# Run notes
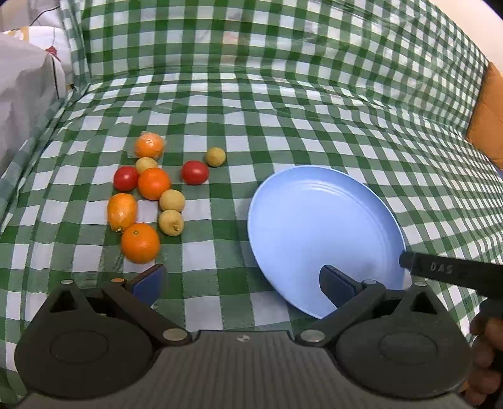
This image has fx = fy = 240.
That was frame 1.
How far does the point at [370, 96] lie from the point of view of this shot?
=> 0.540 metres
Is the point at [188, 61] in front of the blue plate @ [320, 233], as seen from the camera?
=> No
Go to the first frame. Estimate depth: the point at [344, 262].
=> 0.242 metres
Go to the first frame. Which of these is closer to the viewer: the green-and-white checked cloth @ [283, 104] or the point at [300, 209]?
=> The point at [300, 209]
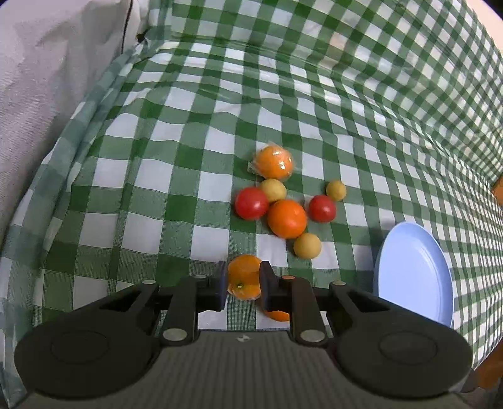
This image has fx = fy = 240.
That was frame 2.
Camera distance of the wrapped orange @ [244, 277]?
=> 0.143 metres
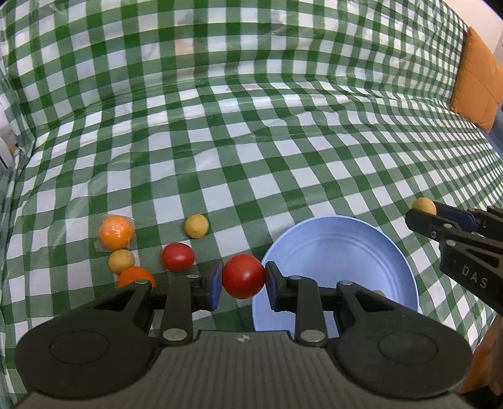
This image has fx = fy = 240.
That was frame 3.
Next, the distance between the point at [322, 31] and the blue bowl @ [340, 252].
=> 0.453 metres
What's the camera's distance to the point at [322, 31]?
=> 0.374 metres
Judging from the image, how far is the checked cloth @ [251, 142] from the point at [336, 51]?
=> 0.344 metres
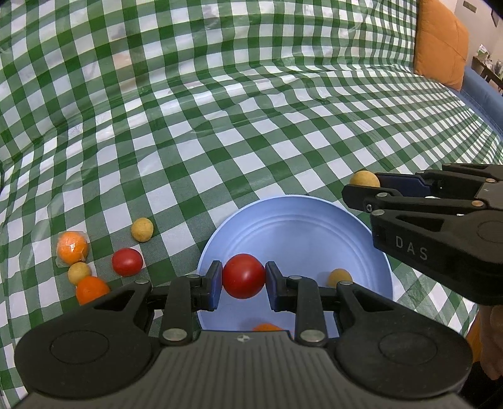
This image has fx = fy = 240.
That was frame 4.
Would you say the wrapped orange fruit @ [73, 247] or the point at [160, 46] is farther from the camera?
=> The point at [160, 46]
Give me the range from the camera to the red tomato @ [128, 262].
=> 0.214 metres
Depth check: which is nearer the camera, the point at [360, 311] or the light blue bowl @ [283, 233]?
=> The point at [360, 311]
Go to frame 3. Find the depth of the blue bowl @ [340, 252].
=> 0.256 metres
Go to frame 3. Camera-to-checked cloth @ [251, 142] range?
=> 0.337 metres
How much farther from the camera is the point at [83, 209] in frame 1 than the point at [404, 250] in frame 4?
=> 0.142 metres
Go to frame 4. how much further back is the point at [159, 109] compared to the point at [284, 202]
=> 0.102 metres
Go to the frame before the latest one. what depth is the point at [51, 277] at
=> 0.194 metres
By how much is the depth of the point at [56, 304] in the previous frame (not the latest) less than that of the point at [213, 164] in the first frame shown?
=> 0.124 metres
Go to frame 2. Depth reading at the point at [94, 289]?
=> 0.150 metres
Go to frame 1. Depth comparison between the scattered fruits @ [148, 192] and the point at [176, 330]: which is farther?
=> The scattered fruits @ [148, 192]
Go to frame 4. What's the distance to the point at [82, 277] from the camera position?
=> 0.196 metres
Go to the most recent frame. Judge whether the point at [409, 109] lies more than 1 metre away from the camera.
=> No
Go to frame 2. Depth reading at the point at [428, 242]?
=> 0.276 metres
